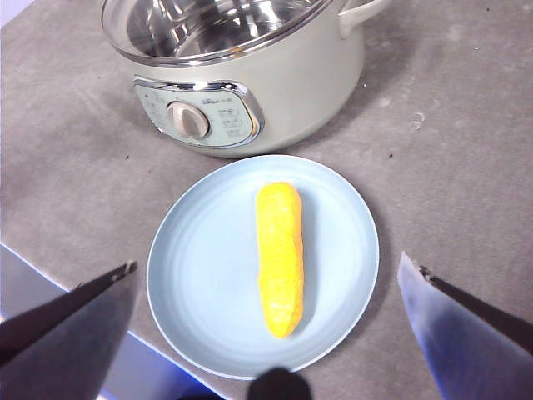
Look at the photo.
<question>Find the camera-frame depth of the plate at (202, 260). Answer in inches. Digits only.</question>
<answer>13.6</answer>
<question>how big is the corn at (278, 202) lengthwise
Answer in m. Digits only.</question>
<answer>0.128</answer>
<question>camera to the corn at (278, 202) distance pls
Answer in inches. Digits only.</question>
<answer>12.6</answer>
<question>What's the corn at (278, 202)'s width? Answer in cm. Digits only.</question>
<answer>3.4</answer>
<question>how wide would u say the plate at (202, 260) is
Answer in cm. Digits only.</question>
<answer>19.6</answer>
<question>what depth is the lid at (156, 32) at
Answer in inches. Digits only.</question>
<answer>16.3</answer>
